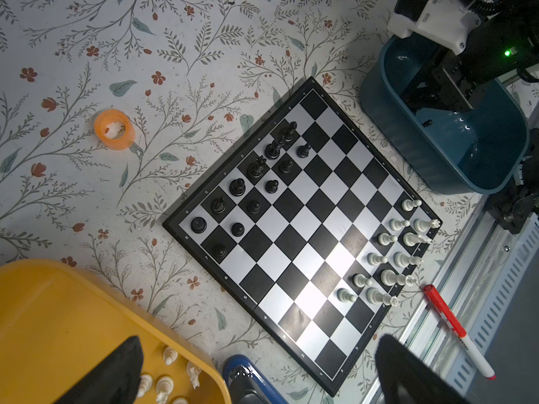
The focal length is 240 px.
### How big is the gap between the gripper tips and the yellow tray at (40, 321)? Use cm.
27.8 cm

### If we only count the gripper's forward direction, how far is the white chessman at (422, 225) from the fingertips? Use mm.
233 mm

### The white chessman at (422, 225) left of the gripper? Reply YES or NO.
NO

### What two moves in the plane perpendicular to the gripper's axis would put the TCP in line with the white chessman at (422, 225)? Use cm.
23.8 cm to the right; 8.0 cm down

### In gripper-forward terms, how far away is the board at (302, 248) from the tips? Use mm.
191 mm

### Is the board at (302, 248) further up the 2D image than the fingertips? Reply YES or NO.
YES

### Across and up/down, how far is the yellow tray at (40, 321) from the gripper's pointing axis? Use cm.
22.4 cm to the left; 11.7 cm down

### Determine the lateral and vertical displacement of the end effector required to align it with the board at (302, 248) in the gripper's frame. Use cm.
5.9 cm to the right; 8.8 cm down

